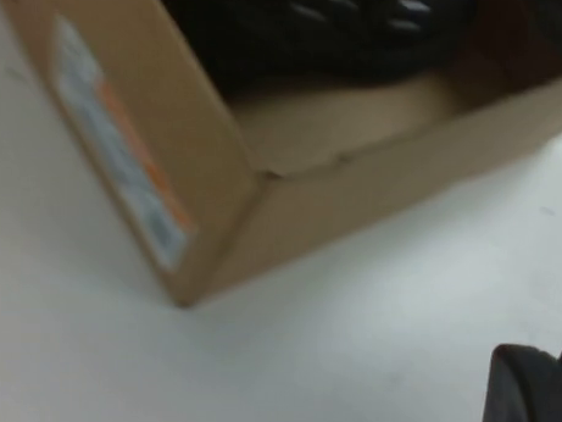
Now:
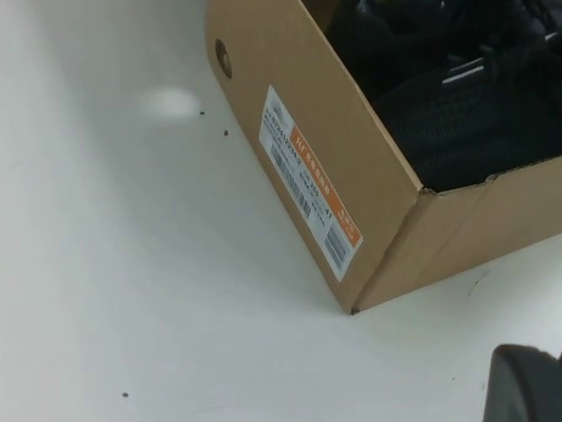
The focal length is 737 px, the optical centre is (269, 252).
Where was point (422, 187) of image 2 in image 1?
[267, 171]
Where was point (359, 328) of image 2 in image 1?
[193, 322]
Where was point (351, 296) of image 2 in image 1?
[184, 289]
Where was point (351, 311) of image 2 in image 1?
[184, 304]
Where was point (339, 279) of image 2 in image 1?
[169, 269]
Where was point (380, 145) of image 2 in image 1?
[215, 115]
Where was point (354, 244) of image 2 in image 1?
[185, 232]
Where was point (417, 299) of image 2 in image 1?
[257, 286]
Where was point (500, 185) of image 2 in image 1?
[356, 166]
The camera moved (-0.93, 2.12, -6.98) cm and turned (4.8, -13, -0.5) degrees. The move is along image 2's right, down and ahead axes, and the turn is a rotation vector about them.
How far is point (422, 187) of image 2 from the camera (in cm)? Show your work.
Match in image 1: (267, 171)
Lens distortion: small
Corrected for the turn = (267, 171) rotated by (-4.8, 13, 0.5) degrees = (437, 233)
Parallax in y = 233 − 187 = 46 px
Pixels from centre = 233 − 252 = -19 px
Depth = (focal length × move down − pixels from centre × move ahead) / parallax = (737 × 2.12 − (-19) × (-6.98)) / 46 = (1562.44 − 132.62) / 46 = 1429.82 / 46 = 31.1 cm
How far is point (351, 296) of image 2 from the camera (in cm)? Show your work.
Match in image 1: (184, 289)
Lens distortion: small
Corrected for the turn = (184, 289) rotated by (-4.8, 13, 0.5) degrees = (351, 352)
Parallax in y = 352 − 296 = 56 px
Pixels from centre = 352 − 252 = 100 px
Depth = (focal length × move down − pixels from centre × move ahead) / parallax = (737 × 2.12 − 100 × (-6.98)) / 56 = (1562.44 − (-698)) / 56 = 2260.44 / 56 = 40.4 cm
